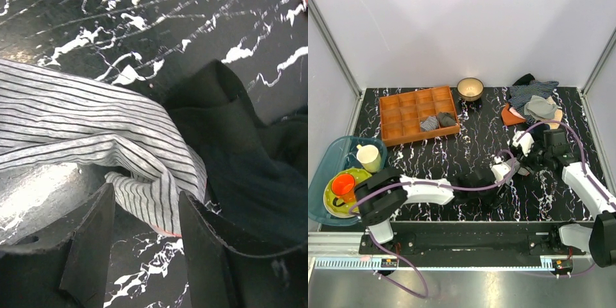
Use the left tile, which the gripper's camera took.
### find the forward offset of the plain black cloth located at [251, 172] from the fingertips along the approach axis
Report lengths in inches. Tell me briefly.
Something like 1.6in.

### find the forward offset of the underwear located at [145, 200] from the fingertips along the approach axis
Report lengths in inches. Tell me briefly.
Something like 0.6in.

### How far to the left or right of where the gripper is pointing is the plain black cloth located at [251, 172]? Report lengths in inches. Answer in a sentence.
My estimate is 3.2in right.

